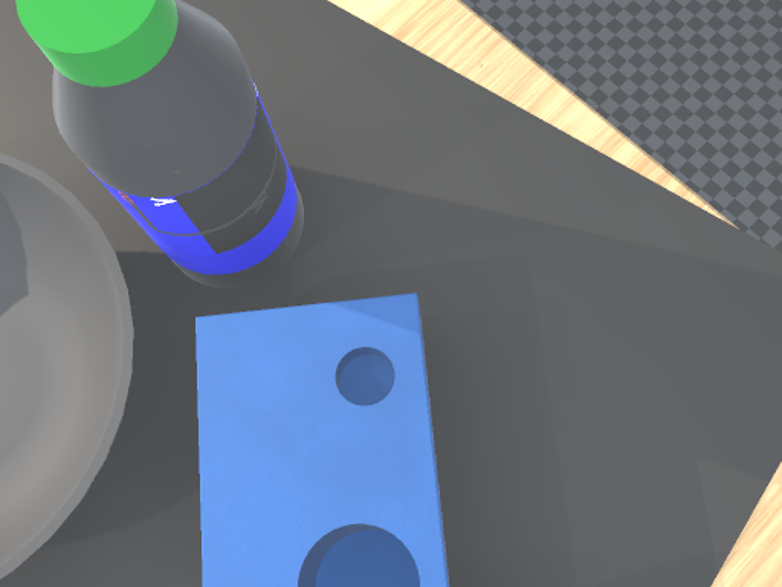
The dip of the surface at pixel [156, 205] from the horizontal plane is 90°.
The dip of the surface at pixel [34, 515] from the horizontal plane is 48°.
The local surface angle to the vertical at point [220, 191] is 0°.
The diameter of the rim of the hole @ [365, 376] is 1.7 cm.
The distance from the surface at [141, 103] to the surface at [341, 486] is 11.1 cm.
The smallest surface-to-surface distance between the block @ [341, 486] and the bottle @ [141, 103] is 1.9 cm.
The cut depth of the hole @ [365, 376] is 0.9 cm.
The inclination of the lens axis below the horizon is 72°.
